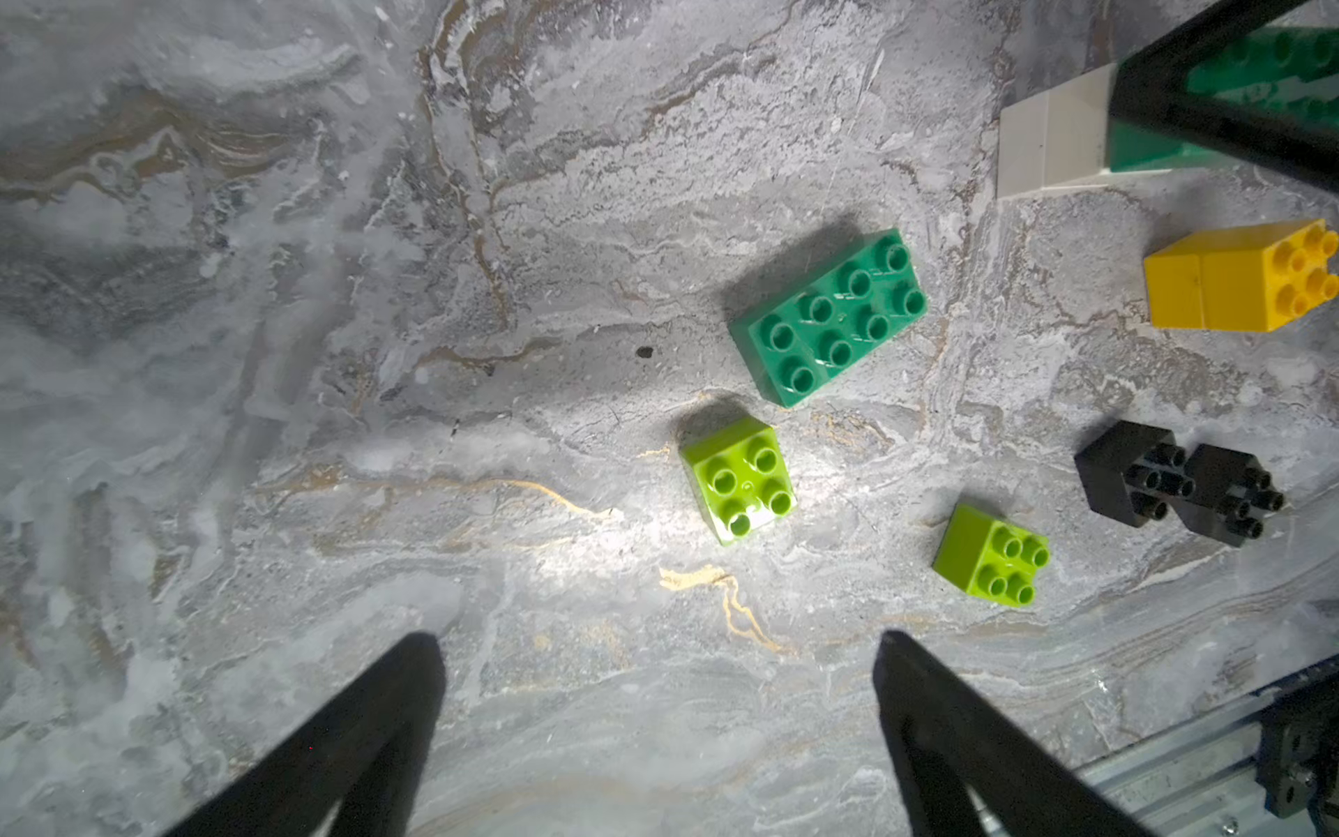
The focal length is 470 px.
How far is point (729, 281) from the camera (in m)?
0.17
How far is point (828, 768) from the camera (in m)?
0.21
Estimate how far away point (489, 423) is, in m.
0.16
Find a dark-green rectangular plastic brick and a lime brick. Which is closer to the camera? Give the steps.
Dark-green rectangular plastic brick: pixel (802, 338), depth ~ 15.6 cm
Lime brick: pixel (992, 556), depth ~ 19.0 cm
Compare the depths: 15.6 < 19.0
Closer: dark-green rectangular plastic brick
